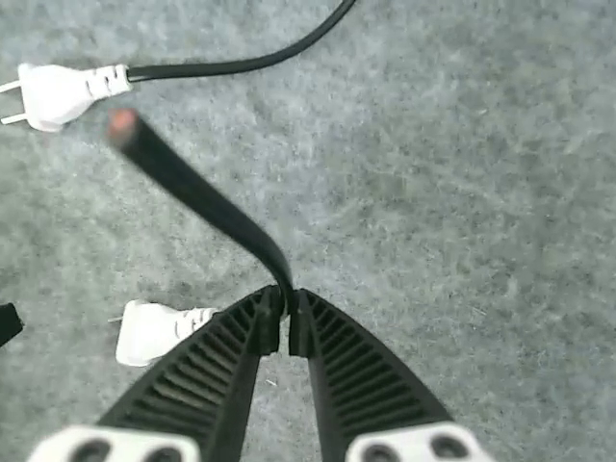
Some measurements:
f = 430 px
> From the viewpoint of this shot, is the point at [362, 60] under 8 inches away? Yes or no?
Yes
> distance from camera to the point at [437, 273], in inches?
6.7 inches
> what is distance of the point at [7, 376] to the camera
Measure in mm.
180 millimetres
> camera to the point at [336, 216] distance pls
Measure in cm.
16.9 centimetres
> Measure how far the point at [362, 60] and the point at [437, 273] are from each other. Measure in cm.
8.7 centimetres
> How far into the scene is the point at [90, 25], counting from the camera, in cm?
16.7 centimetres
